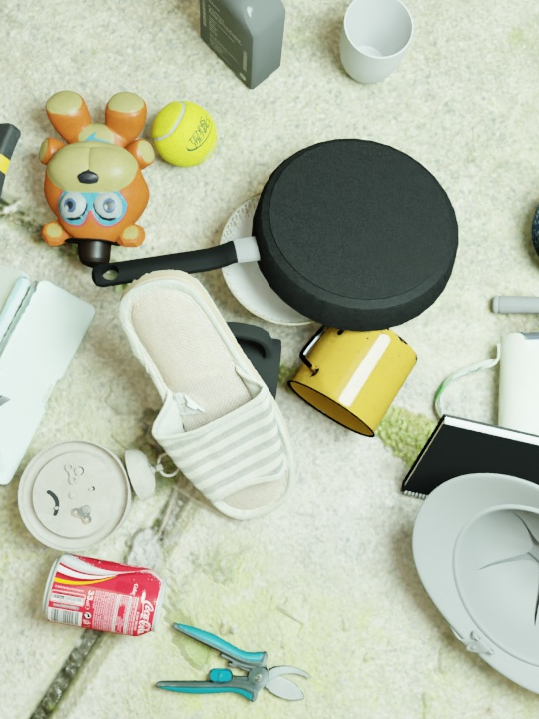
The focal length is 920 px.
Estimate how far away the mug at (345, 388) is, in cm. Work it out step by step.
Endpoints: (392, 330), (337, 423)
Actual size ~ 10.7 cm
Size in pixels = sqrt((392 - 337)**2 + (423 - 330)**2) = 108 px
Depth = focal length * actual size / size in pixels = 920 * 10.7 / 108 = 91.1 cm
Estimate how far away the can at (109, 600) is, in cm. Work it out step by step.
Endpoints: (46, 585), (160, 606)
Actual size ~ 11.0 cm
Size in pixels = sqrt((160 - 46)**2 + (606 - 585)**2) = 116 px
Depth = focal length * actual size / size in pixels = 920 * 11.0 / 116 = 87.2 cm
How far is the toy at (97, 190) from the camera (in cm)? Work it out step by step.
Endpoints: (111, 97), (108, 261)
Actual size ~ 16.4 cm
Size in pixels = sqrt((111 - 108)**2 + (261 - 97)**2) = 164 px
Depth = focal length * actual size / size in pixels = 920 * 16.4 / 164 = 92.0 cm
